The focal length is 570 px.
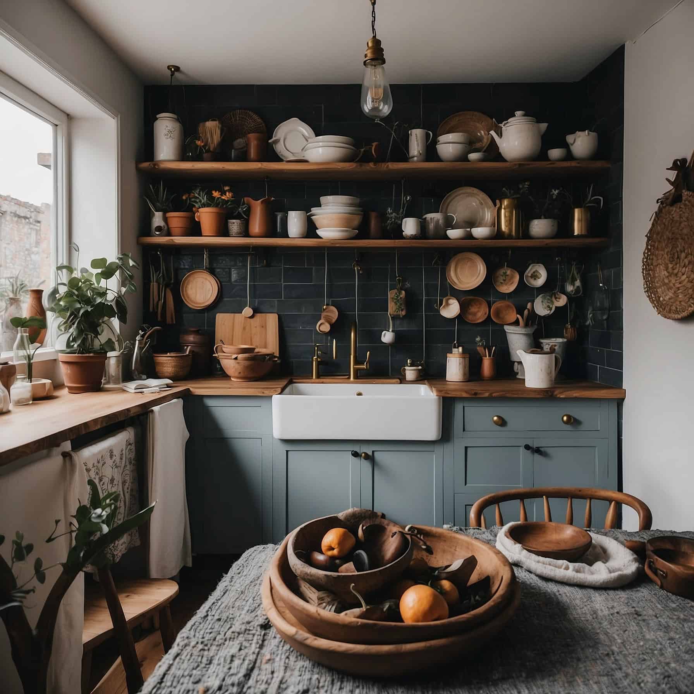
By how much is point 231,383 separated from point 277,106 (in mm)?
1661

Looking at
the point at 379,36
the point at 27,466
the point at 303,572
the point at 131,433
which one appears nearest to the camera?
the point at 303,572

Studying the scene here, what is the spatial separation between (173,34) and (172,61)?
31cm

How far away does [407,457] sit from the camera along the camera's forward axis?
9.24 feet

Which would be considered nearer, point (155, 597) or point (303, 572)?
point (303, 572)

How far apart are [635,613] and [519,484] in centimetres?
199

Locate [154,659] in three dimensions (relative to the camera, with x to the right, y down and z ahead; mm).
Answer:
(-725, 1178, 2168)

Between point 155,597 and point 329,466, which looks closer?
point 155,597

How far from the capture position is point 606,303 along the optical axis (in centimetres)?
311

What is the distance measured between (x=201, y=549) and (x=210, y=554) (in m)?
0.15

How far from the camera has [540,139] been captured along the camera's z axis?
119 inches

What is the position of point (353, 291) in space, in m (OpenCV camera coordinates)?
(0.04, -0.33, 3.43)

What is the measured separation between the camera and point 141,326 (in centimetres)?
330

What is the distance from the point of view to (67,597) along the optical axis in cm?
158

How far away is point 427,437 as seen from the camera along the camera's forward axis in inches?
109

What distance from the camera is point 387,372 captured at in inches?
136

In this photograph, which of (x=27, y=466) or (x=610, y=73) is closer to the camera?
(x=27, y=466)

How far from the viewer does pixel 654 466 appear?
261 cm

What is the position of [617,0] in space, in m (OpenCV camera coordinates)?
(1.15, -1.47, 2.44)

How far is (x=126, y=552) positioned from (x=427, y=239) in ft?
7.08

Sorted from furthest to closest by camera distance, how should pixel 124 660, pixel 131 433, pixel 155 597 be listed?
1. pixel 131 433
2. pixel 155 597
3. pixel 124 660

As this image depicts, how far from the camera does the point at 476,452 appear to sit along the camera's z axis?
2838 mm

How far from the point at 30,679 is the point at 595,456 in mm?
2557
